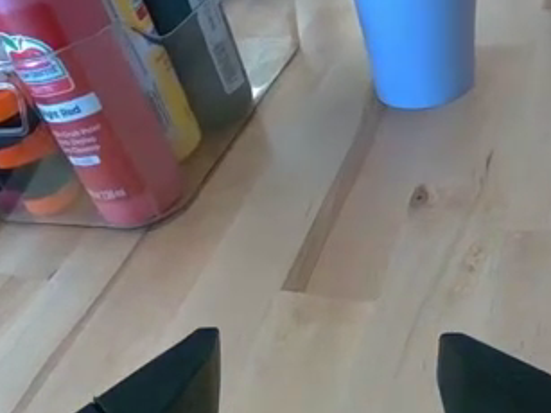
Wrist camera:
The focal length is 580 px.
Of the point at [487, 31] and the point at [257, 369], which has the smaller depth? The point at [257, 369]
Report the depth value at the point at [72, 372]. Approx. 24.9 centimetres
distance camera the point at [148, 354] Approx. 24.6 centimetres
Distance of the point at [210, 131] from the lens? Approx. 37.5 centimetres
